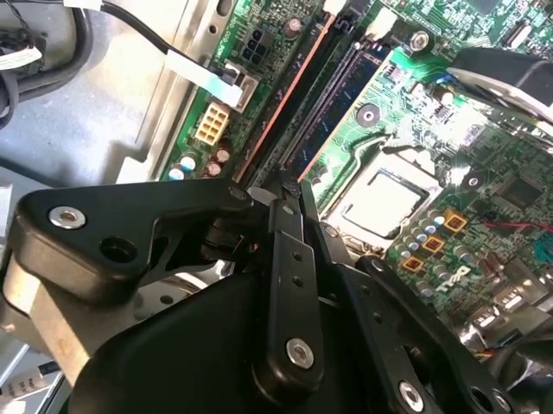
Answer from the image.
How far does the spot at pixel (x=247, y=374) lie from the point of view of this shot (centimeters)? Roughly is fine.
about 6 cm

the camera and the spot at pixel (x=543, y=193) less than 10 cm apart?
no

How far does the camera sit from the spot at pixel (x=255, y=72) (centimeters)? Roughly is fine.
about 16 cm

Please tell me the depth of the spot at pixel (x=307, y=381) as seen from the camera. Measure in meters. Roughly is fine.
about 0.06 m

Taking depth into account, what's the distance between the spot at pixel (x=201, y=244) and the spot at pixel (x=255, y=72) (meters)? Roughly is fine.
about 0.09 m

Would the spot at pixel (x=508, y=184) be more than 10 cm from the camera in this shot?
yes

